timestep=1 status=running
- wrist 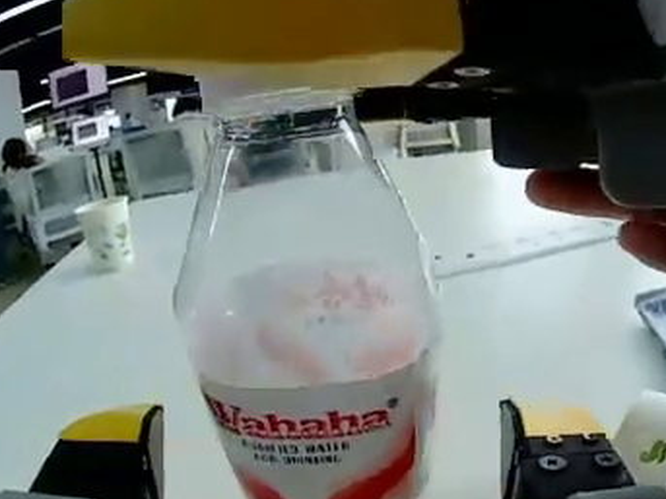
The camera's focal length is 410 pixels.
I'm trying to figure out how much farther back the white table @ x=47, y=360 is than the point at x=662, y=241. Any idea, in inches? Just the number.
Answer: 7.2
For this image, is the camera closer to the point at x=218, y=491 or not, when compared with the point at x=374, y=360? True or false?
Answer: False.
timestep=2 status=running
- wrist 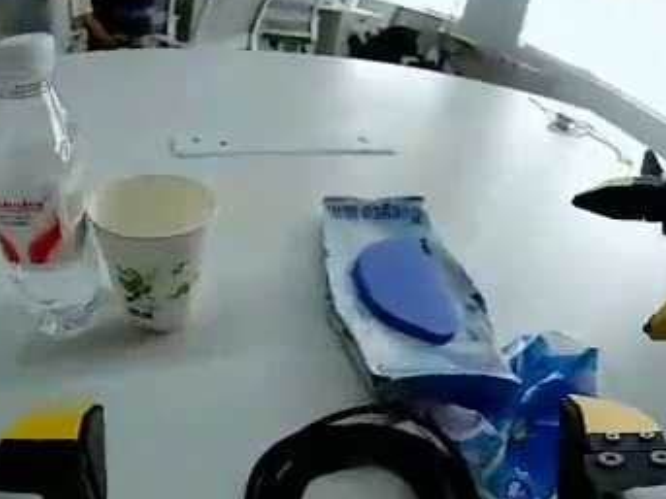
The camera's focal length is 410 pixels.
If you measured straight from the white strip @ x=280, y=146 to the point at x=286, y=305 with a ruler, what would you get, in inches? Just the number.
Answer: 10.6
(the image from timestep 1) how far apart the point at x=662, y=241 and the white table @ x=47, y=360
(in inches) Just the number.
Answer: 15.2
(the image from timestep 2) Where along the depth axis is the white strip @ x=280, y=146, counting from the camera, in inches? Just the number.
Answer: 19.5
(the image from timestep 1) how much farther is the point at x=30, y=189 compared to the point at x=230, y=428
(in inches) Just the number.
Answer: 73.7
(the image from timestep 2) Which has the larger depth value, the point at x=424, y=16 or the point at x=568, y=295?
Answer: point at x=424, y=16
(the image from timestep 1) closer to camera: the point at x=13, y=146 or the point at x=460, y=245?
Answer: point at x=460, y=245
